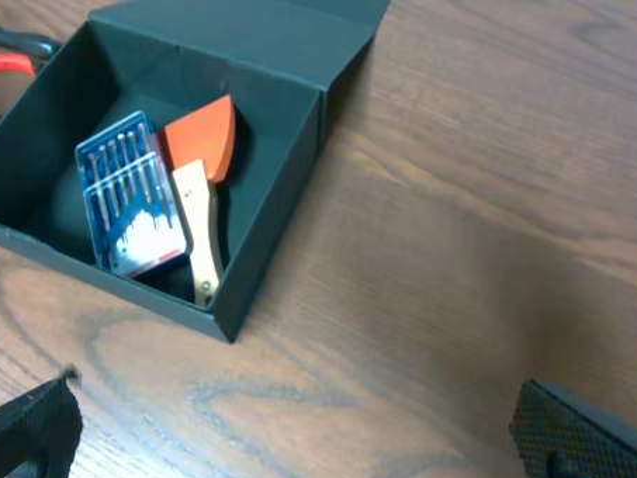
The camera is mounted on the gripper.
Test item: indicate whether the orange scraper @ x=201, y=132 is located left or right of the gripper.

left

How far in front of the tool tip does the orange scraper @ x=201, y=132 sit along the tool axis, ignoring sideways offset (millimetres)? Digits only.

301

